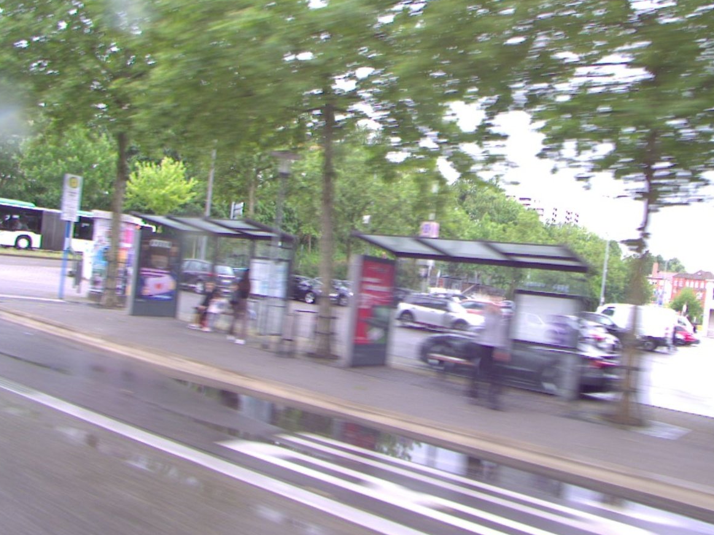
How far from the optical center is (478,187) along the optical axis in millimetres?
13840

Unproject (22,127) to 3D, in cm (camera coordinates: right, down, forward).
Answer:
(-999, -402, 2024)

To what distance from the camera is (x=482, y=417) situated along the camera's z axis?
855 centimetres

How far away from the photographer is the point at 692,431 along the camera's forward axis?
32.2 ft

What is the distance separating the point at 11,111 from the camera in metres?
16.3

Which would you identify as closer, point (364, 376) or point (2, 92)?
point (364, 376)

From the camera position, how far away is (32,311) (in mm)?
15220

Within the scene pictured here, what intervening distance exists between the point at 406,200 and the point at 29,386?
36815 millimetres

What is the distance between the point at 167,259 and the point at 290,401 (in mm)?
10467

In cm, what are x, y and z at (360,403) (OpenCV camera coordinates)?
(6, 190, 874)

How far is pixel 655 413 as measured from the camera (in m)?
11.8

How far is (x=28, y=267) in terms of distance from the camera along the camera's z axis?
3041 cm

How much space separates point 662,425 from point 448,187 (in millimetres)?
7369

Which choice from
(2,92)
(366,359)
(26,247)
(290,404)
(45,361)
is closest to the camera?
(290,404)

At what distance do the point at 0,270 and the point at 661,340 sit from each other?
31.4 metres

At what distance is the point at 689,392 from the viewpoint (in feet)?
52.5

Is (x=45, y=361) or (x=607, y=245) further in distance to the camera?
(x=607, y=245)

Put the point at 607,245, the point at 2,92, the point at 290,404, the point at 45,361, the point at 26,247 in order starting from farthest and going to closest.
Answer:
1. the point at 607,245
2. the point at 26,247
3. the point at 2,92
4. the point at 45,361
5. the point at 290,404

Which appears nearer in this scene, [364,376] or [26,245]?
[364,376]

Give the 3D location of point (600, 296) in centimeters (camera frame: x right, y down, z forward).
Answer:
(2883, 319, 6856)

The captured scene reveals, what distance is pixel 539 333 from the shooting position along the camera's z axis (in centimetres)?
1157

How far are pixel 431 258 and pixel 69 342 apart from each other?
7.46 m

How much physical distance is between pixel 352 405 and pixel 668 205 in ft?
25.0
